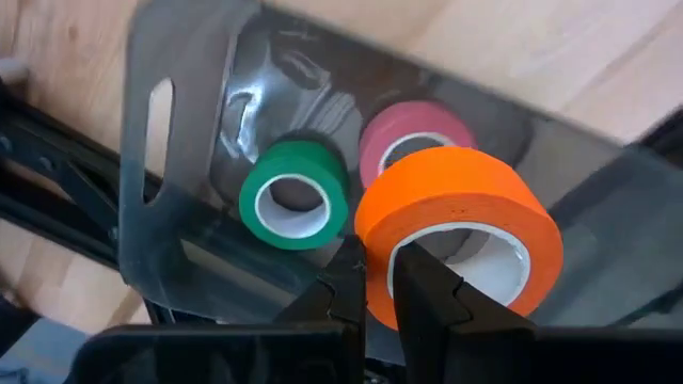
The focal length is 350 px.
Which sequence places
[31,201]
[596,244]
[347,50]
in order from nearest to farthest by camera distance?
1. [347,50]
2. [31,201]
3. [596,244]

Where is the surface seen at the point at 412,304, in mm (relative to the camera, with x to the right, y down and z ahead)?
(15, 23, 73)

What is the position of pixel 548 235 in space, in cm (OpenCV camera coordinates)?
(5.9, 1.2, 9.9)

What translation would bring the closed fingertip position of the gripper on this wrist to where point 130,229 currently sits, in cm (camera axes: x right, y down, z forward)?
(-10.6, -0.3, 4.5)

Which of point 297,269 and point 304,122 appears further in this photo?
point 297,269

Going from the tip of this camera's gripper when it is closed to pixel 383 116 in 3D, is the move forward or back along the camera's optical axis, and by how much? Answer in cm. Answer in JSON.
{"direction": "forward", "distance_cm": 8.4}

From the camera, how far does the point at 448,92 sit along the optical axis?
19.7 centimetres

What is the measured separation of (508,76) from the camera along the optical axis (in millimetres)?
194

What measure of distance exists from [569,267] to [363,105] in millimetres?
210

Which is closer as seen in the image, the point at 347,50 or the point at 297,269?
the point at 347,50

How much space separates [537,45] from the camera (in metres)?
0.186

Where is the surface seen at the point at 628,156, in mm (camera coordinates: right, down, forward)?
(183, -25, 220)

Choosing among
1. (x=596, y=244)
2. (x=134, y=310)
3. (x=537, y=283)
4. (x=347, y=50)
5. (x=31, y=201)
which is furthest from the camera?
(x=134, y=310)

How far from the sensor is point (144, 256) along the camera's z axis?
16.7 cm

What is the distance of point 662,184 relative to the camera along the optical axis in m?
0.231

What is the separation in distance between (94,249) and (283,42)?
0.190 m

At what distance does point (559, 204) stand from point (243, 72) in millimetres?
222

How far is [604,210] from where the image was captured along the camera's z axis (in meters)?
0.241

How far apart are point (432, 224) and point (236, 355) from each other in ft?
0.231

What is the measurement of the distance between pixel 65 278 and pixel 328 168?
240mm

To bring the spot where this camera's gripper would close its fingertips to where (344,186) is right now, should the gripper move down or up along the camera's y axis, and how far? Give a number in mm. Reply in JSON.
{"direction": "up", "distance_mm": 24}

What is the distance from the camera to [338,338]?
0.112ft

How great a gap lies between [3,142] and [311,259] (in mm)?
189

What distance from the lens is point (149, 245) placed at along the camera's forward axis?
17.1 centimetres

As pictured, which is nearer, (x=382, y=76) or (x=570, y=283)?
(x=382, y=76)

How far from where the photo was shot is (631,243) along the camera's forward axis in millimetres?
257

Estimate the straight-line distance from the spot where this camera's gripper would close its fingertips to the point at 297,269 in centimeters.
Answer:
13.5
